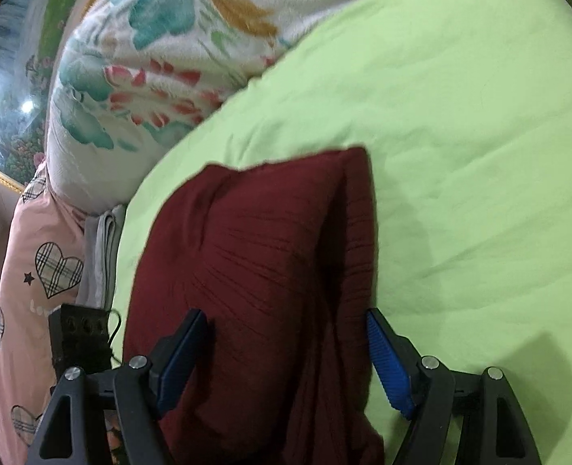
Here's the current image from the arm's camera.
- Between pixel (433, 280) and pixel (387, 62), what's the distance in centimeters?
- 16.8 cm
- How far away from the viewer does pixel (90, 224) sit in centimeters?
- 67.8 cm
- Work out how far pixel (433, 280) is from the camera's viewpoint. Answer in centimeters.
- 9.4 cm
- Tell me the distance between the camera and pixel (179, 370). Answer in centimeters.
- 7.6 cm
- How far away does pixel (313, 191) sit from the point where this was shot in centimeters?
- 12.0 cm
- Please tell me whether pixel (387, 62) or pixel (70, 229) is farther from the camera.
- pixel (70, 229)
- Depth reading at pixel (100, 99) in centimeters?
- 32.9 cm
